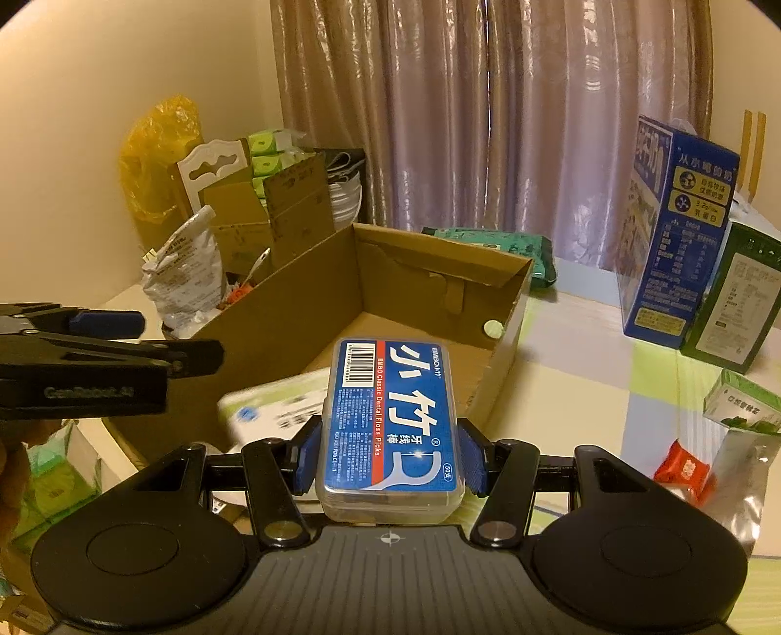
The tall blue carton @ (682, 186) stays put; if you carried the green packet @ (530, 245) there, would you move it right or left across the image?
=> Right.
Does the blue label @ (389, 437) measure over 0.02m across? True or false?
=> True.
Which way, left or right, should the brown cardboard box @ (370, 281) be dragged across the image to reach the tall blue carton @ (682, 186)?
=> Right.
Compared with the blue label, is the green packet on the right or the left in the picture?
=> Right.
is the blue label farther from the camera than the green packet or closer? one word please
=> Closer.
If the robot picked up the blue label, which way would it have to carry it in the image to reach the brown cardboard box @ (370, 281), down or up?
=> Up.
With respect to the picture, does the blue label head down or up to reach the green packet?
=> Up.
To place the tall blue carton @ (682, 186) at the blue label, would a person move it down or up in the picture?
=> Down.
